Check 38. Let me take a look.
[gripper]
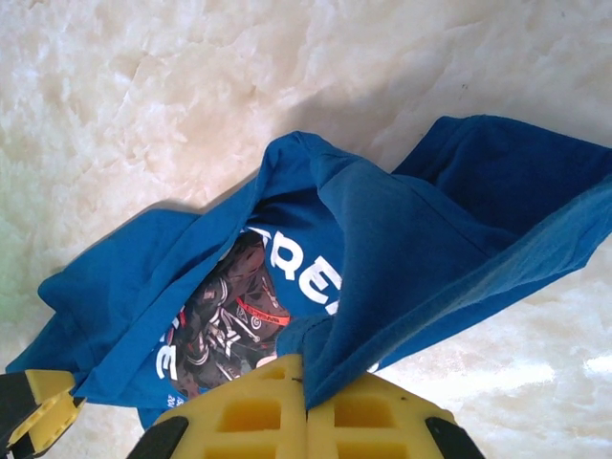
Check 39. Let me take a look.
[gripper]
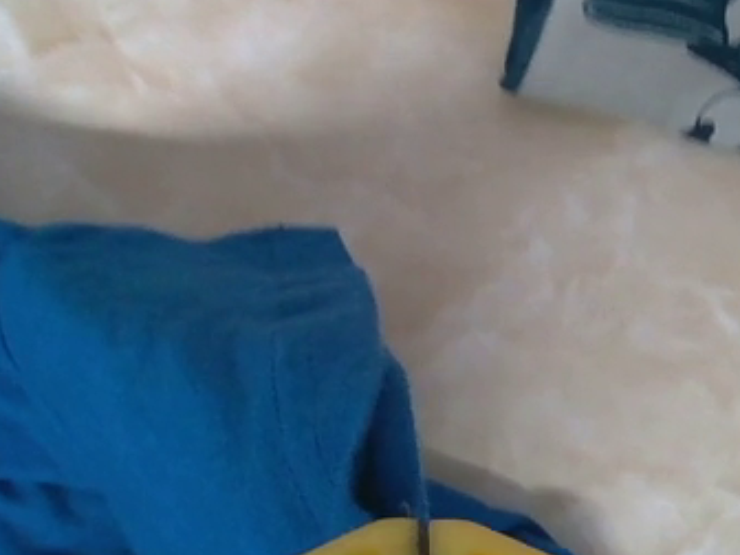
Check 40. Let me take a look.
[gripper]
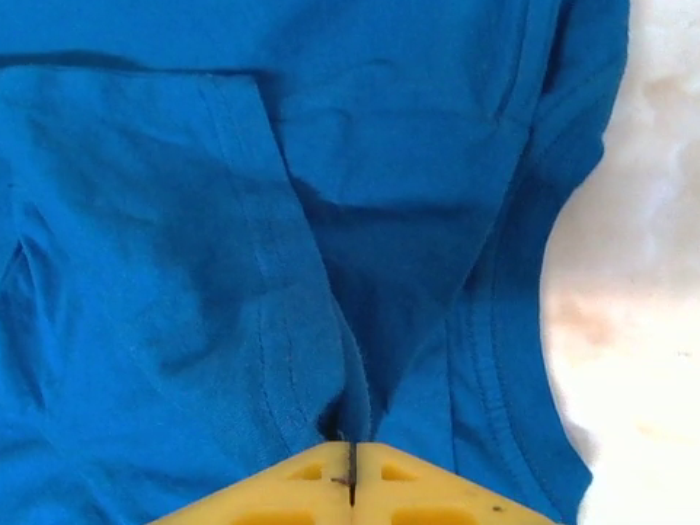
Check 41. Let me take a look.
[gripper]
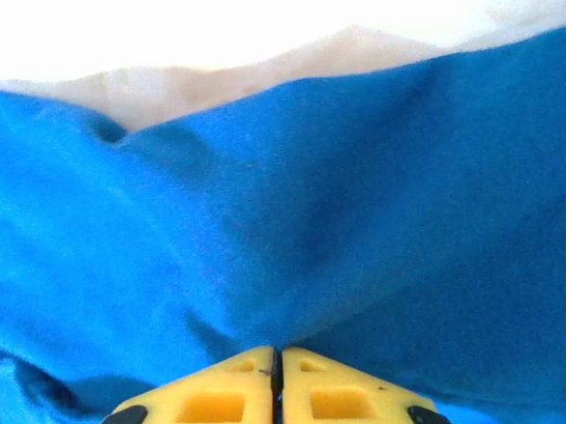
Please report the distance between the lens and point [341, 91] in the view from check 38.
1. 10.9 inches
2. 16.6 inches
1. 10.9 inches
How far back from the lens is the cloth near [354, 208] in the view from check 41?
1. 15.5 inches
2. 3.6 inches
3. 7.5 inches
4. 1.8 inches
2. 3.6 inches
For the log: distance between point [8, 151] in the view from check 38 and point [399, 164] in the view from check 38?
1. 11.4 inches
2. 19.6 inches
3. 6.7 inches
2. 19.6 inches
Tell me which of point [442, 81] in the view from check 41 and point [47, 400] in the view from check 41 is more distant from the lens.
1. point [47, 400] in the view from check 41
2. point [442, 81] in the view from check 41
1. point [47, 400] in the view from check 41
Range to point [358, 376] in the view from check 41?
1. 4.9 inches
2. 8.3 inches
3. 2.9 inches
3. 2.9 inches
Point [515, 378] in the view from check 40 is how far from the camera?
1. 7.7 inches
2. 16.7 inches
1. 7.7 inches
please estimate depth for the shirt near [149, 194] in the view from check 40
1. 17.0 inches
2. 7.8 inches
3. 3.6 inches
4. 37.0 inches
2. 7.8 inches
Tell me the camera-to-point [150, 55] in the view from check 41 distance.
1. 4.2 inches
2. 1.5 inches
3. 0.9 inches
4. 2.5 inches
1. 4.2 inches
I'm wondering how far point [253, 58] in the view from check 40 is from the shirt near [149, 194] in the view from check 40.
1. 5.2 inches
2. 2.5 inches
2. 2.5 inches
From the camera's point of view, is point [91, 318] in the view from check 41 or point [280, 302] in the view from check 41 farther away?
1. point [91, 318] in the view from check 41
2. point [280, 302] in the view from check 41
1. point [91, 318] in the view from check 41
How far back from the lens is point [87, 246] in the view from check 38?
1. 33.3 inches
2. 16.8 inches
2. 16.8 inches
